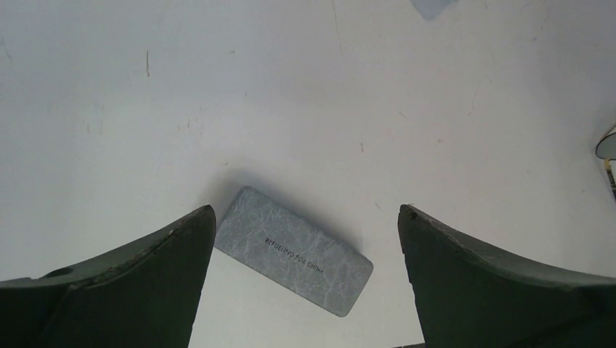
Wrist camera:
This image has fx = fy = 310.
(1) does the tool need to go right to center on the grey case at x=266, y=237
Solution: no
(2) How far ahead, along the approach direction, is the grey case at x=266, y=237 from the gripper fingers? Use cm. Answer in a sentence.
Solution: Along where the gripper points, the separation between its tips and the grey case at x=266, y=237 is 6.4 centimeters.
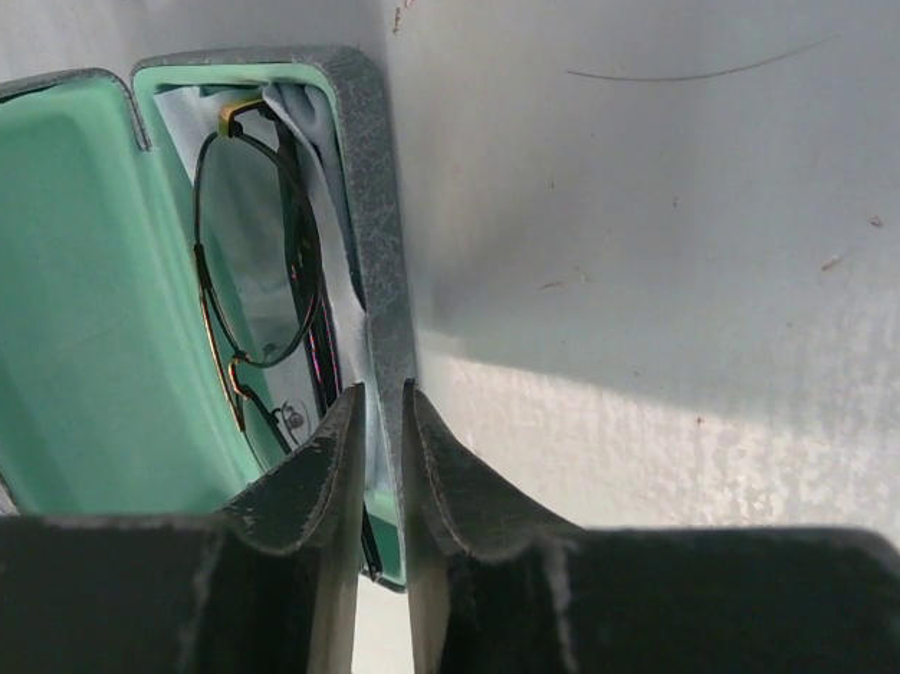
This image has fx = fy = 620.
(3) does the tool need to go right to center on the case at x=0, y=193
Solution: no
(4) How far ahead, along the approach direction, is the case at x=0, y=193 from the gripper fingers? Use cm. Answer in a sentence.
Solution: Along where the gripper points, the separation between its tips and the case at x=0, y=193 is 3.6 centimeters.
